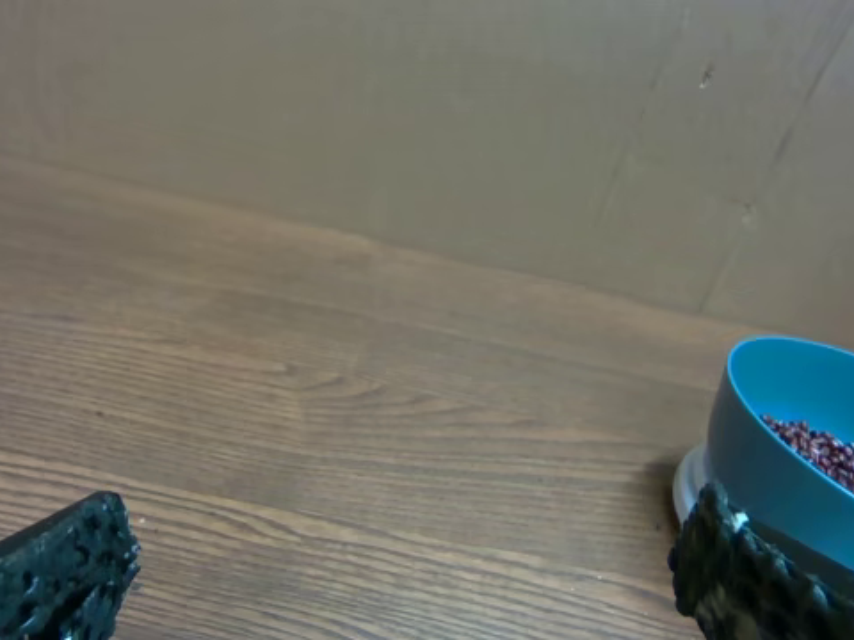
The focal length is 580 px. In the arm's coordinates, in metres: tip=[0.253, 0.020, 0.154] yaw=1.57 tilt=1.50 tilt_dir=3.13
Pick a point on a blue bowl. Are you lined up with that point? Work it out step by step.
Blue bowl: pixel (792, 379)
Going straight down, the gripper lands: below the image
Offset right in the image ≈ 0.268 m
Offset up in the image ≈ 0.237 m
Image right, in the arm's axes = (cos(yaw), sin(yaw)) = (cos(1.57), sin(1.57)) = (0.001, 1.000)
Image up, in the arm's axes = (-sin(yaw), cos(yaw)) = (-1.000, 0.001)
Move = offset right · image right + offset up · image up = 0.268 · (0.001, 1.000) + 0.237 · (-1.000, 0.001) = (-0.237, 0.268) m
Target = tip + move = (0.253, 0.020) + (-0.237, 0.268) = (0.016, 0.288) m
Distance to move = √((-0.237)² + 0.268²) = 0.358 m
Lined up (within 0.02 m)? 0.358 ≥ 0.02, so no
